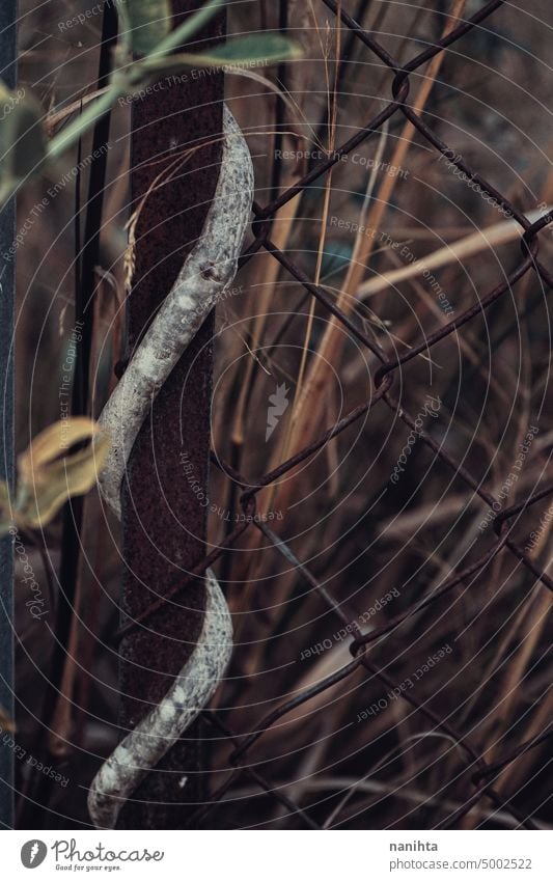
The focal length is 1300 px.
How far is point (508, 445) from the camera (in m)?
0.470
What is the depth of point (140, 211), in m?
0.318
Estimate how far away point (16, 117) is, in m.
0.318
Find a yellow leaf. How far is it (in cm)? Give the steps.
Location: (58, 468)
Edge pixels: (18, 521), (94, 422)
Size in the image = √((94 - 18)² + (521 - 422)²) = 125 px
Real size ≈ 3.2 cm
Depth = focal length × real size / size in the image = 1300 × 3.2 / 125 = 33.3 cm
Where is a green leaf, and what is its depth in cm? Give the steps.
Location: (229, 55)
Edge pixels: (138, 65), (298, 47)
Size in the image = √((298 - 138)² + (65 - 47)²) = 161 px
Real size ≈ 3.9 cm
Depth = focal length × real size / size in the image = 1300 × 3.9 / 161 = 31.5 cm
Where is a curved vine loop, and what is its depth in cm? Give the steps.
Location: (125, 432)
Edge pixels: (114, 826), (223, 110)
Size in the image = √((223 - 114)² + (826 - 110)²) = 724 px
Real size ≈ 17.9 cm
Depth = focal length × real size / size in the image = 1300 × 17.9 / 724 = 32.1 cm
